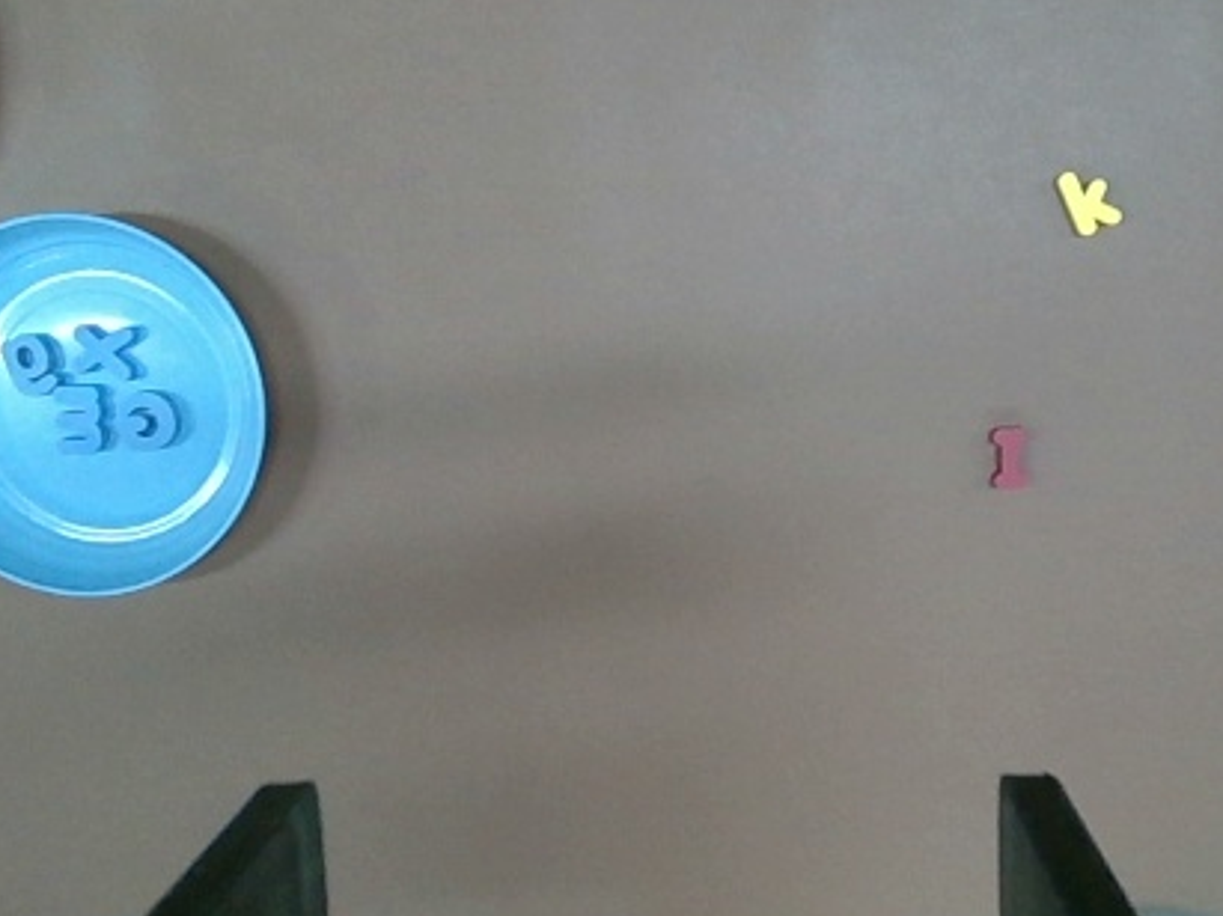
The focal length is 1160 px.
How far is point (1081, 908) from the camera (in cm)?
11.5
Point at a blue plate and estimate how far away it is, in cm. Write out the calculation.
Pixel: (72, 379)
Edge pixels: (74, 215), (74, 593)
Apparent size = 593 − 215 = 378 px
Physical size ≈ 19.7 cm
Depth = focal length × physical size ÷ apparent size = 1160 × 19.7 ÷ 378 = 60.5 cm
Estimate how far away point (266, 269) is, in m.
0.600
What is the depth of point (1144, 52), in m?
0.574
